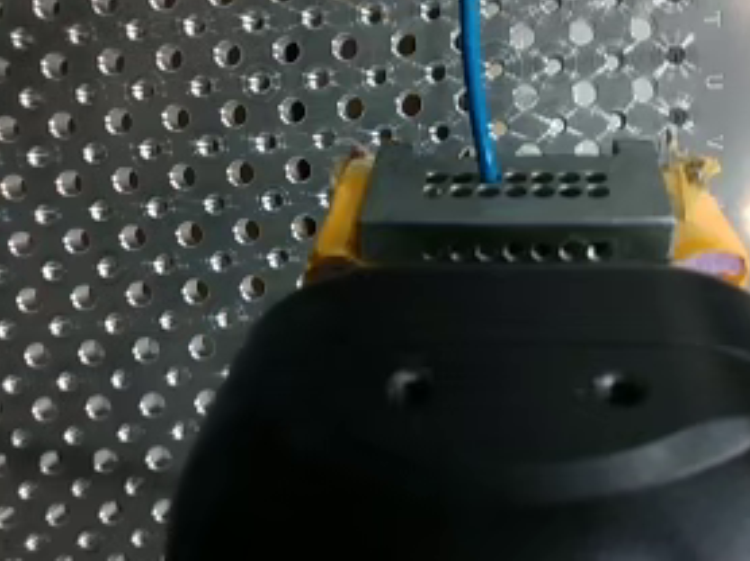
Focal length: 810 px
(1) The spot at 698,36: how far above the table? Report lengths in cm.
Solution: 0.0 cm
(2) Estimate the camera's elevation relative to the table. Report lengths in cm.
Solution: 28.1 cm
